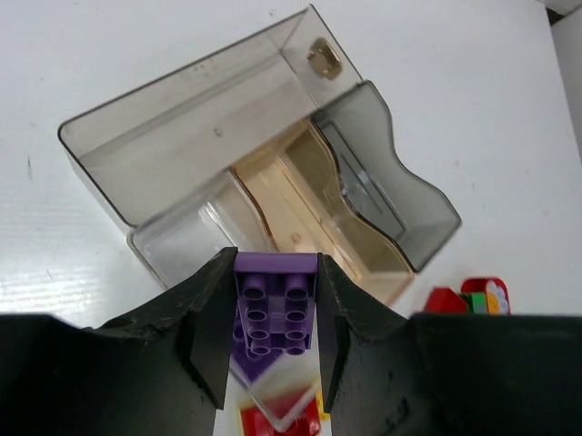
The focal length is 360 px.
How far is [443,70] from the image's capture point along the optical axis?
18.42 inches

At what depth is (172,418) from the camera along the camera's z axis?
0.073m

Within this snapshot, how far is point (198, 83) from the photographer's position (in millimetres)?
290

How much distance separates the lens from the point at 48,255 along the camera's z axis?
24.5 cm

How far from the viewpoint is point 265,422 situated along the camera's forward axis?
258mm

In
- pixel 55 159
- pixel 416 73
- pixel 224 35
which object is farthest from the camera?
pixel 416 73

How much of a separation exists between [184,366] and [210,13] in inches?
13.79

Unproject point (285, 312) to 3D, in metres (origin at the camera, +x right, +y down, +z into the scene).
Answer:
(-0.002, 0.037, 0.144)

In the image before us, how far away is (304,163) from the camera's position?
0.329 metres

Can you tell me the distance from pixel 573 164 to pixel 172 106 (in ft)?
1.987

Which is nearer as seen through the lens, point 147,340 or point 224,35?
point 147,340

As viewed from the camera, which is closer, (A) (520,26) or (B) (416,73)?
(B) (416,73)

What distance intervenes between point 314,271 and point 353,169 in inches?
10.10

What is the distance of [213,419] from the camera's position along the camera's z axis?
0.107 metres

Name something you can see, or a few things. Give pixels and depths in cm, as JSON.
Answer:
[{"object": "purple brick", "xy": [272, 314], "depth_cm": 15.0}]

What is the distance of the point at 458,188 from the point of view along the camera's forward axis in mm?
437

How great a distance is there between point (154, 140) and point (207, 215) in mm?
75

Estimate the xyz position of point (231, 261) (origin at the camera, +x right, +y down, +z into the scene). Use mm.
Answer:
(-22, 15, 134)
